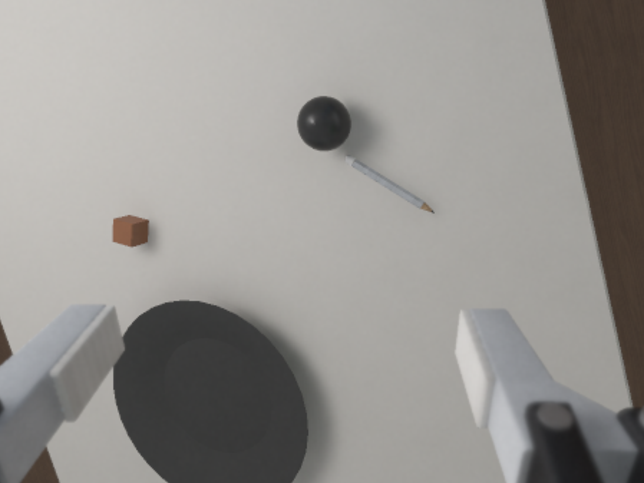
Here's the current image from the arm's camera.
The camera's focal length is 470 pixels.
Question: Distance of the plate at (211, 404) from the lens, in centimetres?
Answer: About 49.9 cm from the camera.

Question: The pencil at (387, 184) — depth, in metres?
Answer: 0.377 m, roughly.

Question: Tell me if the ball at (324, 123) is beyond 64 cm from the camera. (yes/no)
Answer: No.

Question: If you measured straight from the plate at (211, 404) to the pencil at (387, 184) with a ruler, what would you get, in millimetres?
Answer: About 297 mm.

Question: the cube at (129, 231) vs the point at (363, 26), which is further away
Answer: Probably the cube at (129, 231).

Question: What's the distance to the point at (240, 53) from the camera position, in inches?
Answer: About 16.0 in from the camera.

